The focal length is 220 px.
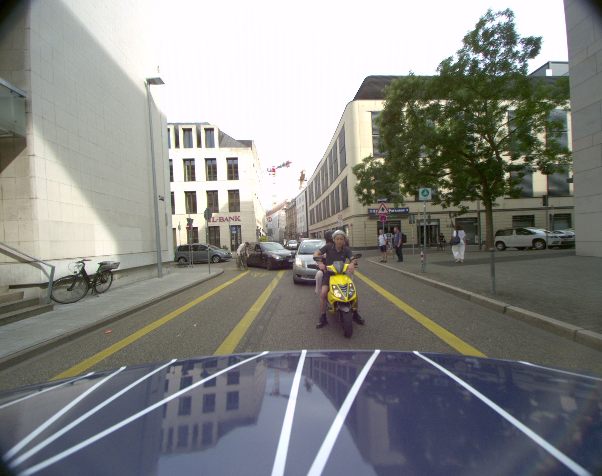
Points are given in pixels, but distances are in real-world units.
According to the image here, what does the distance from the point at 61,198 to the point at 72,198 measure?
29 centimetres

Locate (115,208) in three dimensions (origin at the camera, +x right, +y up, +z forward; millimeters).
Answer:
(-6427, 1014, 7660)

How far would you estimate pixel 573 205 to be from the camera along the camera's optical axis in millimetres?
8564

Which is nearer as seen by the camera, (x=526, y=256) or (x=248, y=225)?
(x=526, y=256)

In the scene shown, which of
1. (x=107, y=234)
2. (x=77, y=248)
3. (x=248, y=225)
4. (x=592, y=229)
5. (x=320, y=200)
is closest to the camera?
(x=77, y=248)

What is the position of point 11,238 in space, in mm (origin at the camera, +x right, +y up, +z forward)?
(-6770, -17, 5191)

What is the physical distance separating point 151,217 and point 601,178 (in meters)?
17.8

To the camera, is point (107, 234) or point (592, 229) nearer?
point (107, 234)

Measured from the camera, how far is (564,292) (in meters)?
4.82

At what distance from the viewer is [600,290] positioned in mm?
4698

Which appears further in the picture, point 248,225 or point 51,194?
point 248,225

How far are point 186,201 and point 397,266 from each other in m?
23.4

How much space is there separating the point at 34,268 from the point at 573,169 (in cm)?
1796

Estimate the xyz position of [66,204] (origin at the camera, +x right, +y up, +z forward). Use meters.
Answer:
(-6.35, 0.90, 6.00)

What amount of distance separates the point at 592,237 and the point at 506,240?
8.59 metres

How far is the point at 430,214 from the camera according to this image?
1029 inches

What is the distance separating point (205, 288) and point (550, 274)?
11.5 meters

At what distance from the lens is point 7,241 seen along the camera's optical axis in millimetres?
5199

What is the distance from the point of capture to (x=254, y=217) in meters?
25.2

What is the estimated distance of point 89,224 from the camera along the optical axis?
6654 mm

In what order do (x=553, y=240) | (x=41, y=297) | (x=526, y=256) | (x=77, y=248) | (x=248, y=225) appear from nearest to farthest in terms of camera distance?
(x=41, y=297)
(x=77, y=248)
(x=526, y=256)
(x=553, y=240)
(x=248, y=225)

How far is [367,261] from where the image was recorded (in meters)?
14.2

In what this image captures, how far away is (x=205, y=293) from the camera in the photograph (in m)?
7.56
